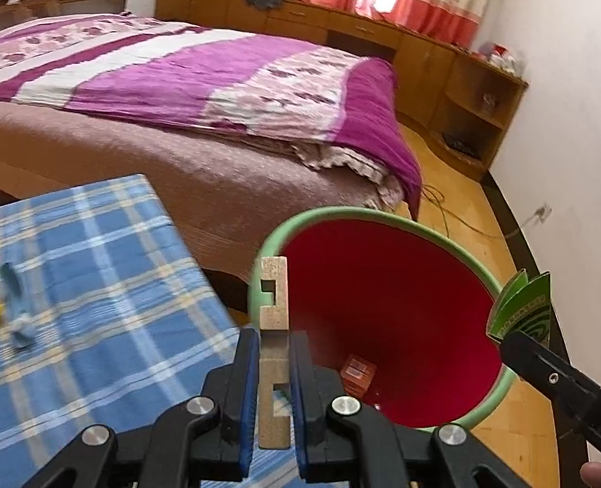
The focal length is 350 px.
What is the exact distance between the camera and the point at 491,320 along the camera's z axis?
17.0 centimetres

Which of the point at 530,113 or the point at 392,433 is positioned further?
the point at 530,113

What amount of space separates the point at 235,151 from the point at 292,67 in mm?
698

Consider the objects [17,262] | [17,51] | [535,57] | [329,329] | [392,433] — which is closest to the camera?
[392,433]

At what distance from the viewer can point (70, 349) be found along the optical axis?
7.84 inches

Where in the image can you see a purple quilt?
(181, 78)

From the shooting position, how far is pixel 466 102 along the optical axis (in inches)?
84.59

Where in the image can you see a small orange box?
[358, 374]

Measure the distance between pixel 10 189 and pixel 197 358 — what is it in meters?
1.082

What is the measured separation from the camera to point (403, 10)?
248.6 centimetres

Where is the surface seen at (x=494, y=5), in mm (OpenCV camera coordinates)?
(1804, -2160, 2189)

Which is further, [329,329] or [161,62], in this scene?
[161,62]

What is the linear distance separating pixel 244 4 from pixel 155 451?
3248mm

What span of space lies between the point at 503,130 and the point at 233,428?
2.447 m

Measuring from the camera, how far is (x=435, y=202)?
5.735 feet

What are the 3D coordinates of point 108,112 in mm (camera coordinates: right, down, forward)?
(-462, -327, 701)

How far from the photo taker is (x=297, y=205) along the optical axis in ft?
2.166

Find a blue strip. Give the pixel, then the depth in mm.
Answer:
[16, 307], 206 mm

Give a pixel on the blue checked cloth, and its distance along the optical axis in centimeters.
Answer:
[2,413], 14.2 centimeters

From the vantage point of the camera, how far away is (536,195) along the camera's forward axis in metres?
1.464

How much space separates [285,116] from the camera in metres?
0.683
